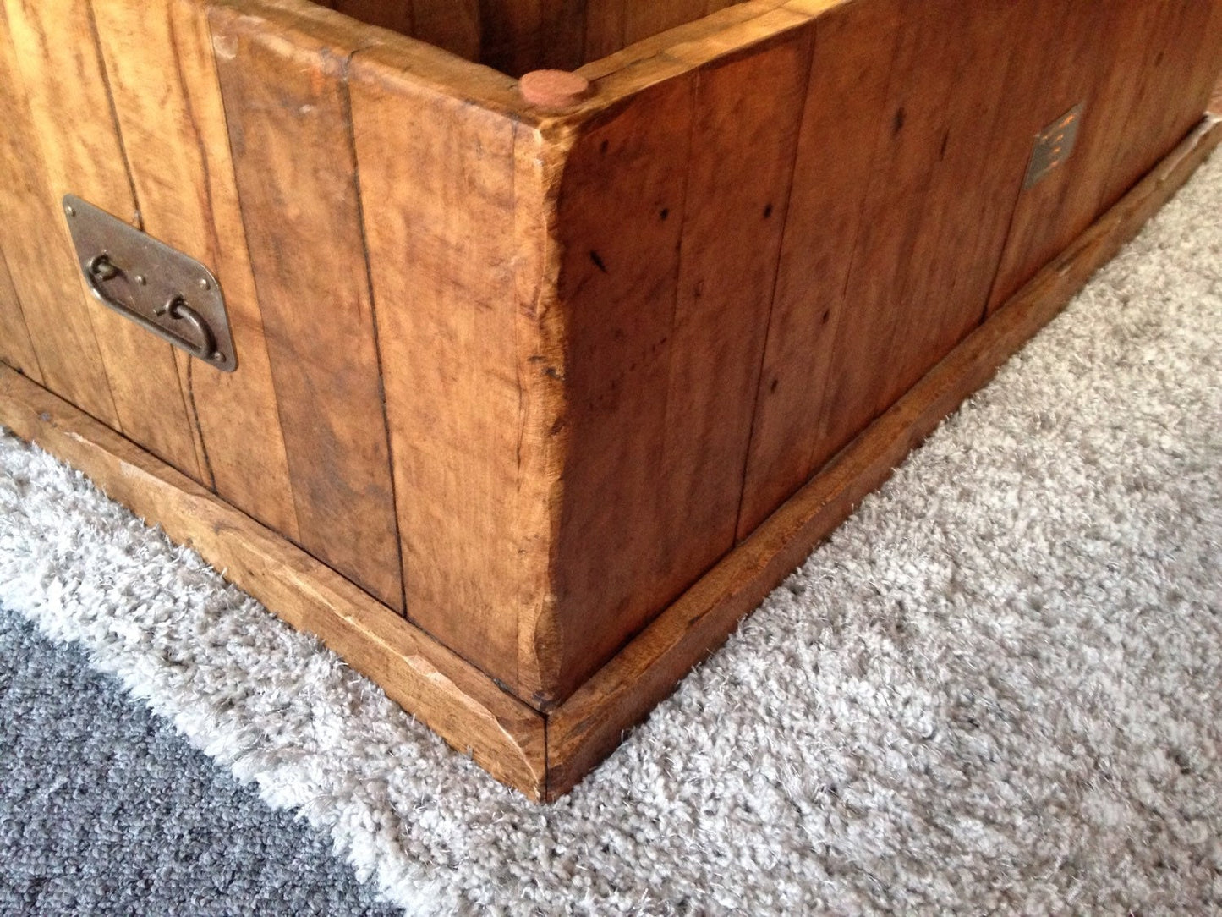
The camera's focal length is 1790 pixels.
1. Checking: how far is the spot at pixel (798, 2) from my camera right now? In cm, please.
Approximately 86.7 cm
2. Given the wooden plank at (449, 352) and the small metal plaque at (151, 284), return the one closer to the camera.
The wooden plank
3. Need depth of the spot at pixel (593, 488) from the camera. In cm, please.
Approximately 89.5 cm
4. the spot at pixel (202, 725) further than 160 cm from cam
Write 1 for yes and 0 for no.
0
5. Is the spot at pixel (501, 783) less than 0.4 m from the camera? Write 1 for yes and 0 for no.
0
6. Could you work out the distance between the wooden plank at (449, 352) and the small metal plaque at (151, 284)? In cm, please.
Approximately 22.4 cm
